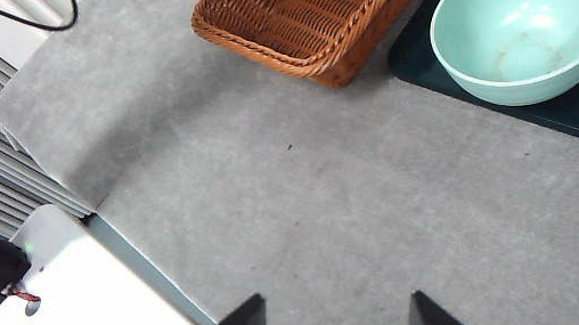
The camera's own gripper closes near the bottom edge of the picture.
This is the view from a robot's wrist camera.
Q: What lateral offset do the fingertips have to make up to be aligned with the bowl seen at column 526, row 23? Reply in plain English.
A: Laterally, the bowl seen at column 526, row 23 lies away from the gripper tips by 14.6 cm right.
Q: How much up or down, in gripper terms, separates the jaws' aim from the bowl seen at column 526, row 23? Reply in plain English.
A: In tool coordinates, the vertical delta from the gripper's pointing axis to the bowl seen at column 526, row 23 is 4.6 cm up.
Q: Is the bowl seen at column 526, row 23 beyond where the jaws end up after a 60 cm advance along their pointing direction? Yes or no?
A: no
